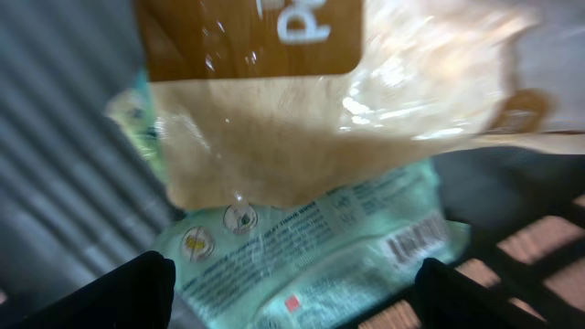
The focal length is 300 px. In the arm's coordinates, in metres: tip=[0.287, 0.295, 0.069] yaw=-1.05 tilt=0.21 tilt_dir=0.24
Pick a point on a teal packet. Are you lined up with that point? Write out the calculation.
Teal packet: at (291, 268)
Where the gripper would land: (288, 241)
Offset right in the picture ≈ 0.001 m
Offset up in the picture ≈ -0.012 m
Picture right, in the arm's axes = (cos(yaw), sin(yaw)) = (cos(-1.05), sin(-1.05)) = (0.498, -0.867)
Picture up, in the arm's axes = (-sin(yaw), cos(yaw)) = (0.867, 0.498)
Move = offset right × picture right + offset up × picture up = 0.001 × (0.498, -0.867) + (-0.012) × (0.867, 0.498) = (-0.010, -0.007) m
Goal = tip + move = (0.287, 0.295) + (-0.010, -0.007) = (0.277, 0.288) m
Length of the move = √((-0.010)² + (-0.007)²) = 0.012 m
Lined up (within 0.02 m)? 0.012 < 0.02, so yes
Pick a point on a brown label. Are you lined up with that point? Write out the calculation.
Brown label: at (526, 108)
Where the gripper would land: (288, 241)
Offset right in the picture ≈ 0.071 m
Offset up in the picture ≈ 0.051 m
Picture right, in the arm's axes = (cos(yaw), sin(yaw)) = (cos(-1.05), sin(-1.05)) = (0.498, -0.867)
Picture up, in the arm's axes = (-sin(yaw), cos(yaw)) = (0.867, 0.498)
Move = offset right × picture right + offset up × picture up = 0.071 × (0.498, -0.867) + 0.051 × (0.867, 0.498) = (0.080, -0.036) m
Goal = tip + move = (0.287, 0.295) + (0.080, -0.036) = (0.367, 0.259) m
Length of the move = √(0.080² + (-0.036)²) = 0.088 m
Lined up (within 0.02 m)? 0.088 ≥ 0.02, so no
